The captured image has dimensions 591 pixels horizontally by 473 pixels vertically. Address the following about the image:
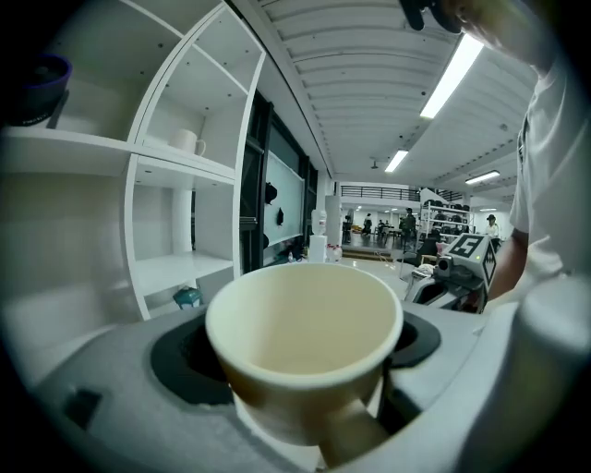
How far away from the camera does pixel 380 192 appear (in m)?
4.495

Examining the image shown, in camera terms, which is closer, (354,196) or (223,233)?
(223,233)

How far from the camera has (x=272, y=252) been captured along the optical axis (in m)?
2.279

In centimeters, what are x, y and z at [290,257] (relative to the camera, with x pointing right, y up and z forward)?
(-12.4, -37.1, 232.3)

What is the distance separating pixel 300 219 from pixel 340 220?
48.07 inches

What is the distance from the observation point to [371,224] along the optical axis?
186.01 inches

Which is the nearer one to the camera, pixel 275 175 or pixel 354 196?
pixel 275 175

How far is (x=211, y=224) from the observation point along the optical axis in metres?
0.427

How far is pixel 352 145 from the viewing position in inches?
107.40

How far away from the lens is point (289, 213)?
249.6 centimetres

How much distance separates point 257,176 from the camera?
4.634 feet

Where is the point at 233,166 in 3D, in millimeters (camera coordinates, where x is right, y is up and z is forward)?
(-198, 210, 379)

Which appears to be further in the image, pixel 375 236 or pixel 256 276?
pixel 375 236

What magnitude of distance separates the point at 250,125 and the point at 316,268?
1.926 metres

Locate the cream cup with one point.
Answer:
[305,342]

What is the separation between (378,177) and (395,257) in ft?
8.562

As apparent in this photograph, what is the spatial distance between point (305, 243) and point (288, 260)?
0.811 metres

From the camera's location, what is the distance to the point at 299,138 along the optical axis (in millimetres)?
2293
